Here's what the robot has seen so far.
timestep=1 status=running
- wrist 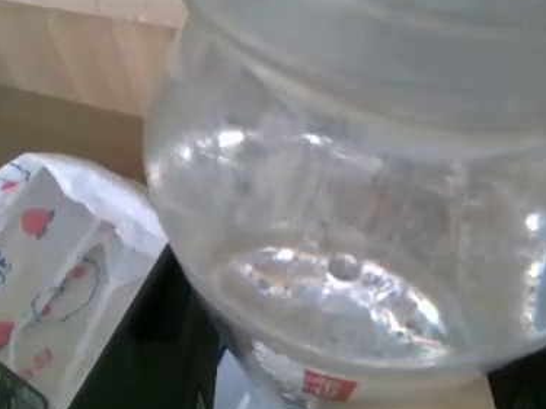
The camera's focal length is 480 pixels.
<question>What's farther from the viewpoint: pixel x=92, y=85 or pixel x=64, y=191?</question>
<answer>pixel x=92, y=85</answer>
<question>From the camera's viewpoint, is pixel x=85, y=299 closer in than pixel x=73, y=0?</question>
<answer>no</answer>
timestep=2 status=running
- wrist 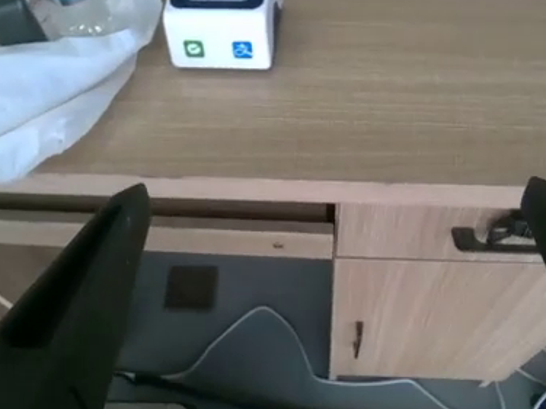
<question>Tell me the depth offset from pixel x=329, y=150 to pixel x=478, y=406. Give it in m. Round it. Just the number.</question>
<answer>0.54</answer>
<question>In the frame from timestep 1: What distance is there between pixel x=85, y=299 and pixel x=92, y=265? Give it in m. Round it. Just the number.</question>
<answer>0.04</answer>
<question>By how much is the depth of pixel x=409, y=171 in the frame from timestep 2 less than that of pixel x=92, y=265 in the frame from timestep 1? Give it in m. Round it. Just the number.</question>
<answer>0.09</answer>
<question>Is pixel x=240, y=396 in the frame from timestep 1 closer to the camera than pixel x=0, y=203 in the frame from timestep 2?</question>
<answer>yes</answer>
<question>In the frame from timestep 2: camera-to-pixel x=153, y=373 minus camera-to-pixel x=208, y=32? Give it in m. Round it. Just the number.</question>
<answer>0.58</answer>
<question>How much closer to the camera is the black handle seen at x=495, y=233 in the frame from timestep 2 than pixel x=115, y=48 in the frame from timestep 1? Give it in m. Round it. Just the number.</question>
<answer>0.12</answer>
